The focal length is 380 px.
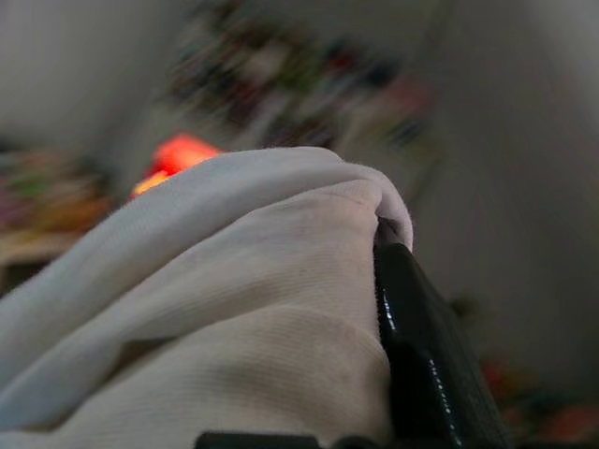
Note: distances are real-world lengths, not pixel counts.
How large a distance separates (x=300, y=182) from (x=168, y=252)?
0.098ft

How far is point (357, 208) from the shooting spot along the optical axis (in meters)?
0.079

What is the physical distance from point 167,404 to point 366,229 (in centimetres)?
4.8

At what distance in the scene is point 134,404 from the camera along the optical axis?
61 mm

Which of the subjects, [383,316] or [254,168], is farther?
[254,168]

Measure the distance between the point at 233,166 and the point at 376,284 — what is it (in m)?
0.044

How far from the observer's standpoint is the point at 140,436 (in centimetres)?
6.2

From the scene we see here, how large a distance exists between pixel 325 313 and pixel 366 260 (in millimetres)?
17

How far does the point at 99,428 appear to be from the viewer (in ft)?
0.207

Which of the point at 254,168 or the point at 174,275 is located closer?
the point at 174,275

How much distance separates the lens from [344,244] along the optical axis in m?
0.068

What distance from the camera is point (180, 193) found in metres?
0.082

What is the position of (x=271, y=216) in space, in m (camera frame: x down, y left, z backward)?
(-0.001, 0.005, -0.069)

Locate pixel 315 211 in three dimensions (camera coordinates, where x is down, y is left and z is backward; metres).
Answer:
(-0.002, -0.003, -0.070)

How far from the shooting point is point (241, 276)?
0.197ft

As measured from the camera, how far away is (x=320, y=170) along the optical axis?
0.276ft

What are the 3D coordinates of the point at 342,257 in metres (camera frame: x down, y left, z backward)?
(0.006, -0.008, -0.065)

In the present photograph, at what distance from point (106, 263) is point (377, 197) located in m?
0.060

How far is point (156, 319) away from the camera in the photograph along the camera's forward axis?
6.1 centimetres

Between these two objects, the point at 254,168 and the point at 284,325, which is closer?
the point at 284,325
